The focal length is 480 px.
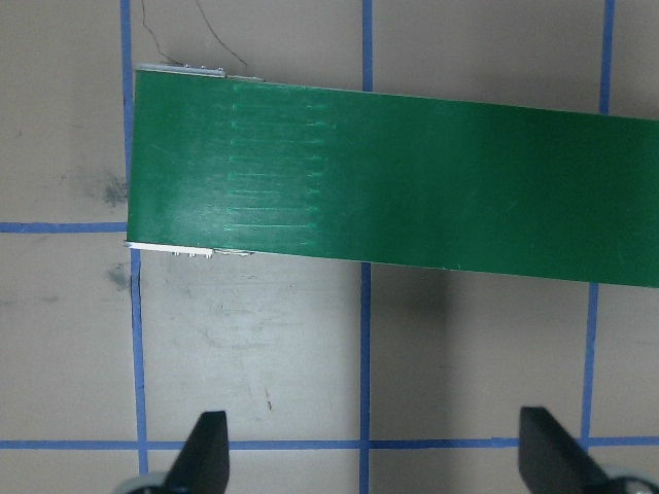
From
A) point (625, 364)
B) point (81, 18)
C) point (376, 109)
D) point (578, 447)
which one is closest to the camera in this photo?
point (578, 447)

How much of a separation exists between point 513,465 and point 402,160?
36.0cm

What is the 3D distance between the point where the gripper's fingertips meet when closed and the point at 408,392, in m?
0.372

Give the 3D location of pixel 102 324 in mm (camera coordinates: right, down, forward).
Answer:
(-244, 83, 501)

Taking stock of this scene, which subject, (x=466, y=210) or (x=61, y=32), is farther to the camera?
(x=61, y=32)

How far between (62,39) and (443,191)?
0.405 meters

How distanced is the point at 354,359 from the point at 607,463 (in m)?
0.303

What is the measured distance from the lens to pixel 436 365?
510 mm

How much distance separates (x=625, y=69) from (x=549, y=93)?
0.268ft

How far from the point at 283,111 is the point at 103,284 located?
10.45 inches

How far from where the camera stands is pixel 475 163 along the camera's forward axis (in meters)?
0.422

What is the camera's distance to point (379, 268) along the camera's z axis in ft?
1.640

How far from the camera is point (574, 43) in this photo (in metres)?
0.481

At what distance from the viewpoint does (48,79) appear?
0.478 m

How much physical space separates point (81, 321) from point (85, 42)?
285 millimetres

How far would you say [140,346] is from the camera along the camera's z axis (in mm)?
504

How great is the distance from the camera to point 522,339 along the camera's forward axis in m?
0.508

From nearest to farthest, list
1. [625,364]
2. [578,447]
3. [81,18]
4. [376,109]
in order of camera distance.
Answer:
[578,447]
[376,109]
[81,18]
[625,364]

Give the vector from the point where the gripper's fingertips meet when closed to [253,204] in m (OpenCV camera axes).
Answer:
(-0.083, -0.096, 0.260)

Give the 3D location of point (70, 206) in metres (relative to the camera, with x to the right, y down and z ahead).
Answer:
(-0.271, -0.041, 0.489)

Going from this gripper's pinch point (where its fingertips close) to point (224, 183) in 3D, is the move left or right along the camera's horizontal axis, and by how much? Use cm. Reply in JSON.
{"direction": "left", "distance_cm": 10.8}

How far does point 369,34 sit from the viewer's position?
0.477 meters

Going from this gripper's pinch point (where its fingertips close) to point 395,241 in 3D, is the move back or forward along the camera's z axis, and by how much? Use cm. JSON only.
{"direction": "forward", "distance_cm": 26.5}

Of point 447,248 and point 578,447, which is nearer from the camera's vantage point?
point 578,447

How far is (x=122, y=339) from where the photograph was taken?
50.3cm

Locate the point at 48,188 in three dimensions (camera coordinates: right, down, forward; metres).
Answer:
(-0.293, -0.059, 0.488)
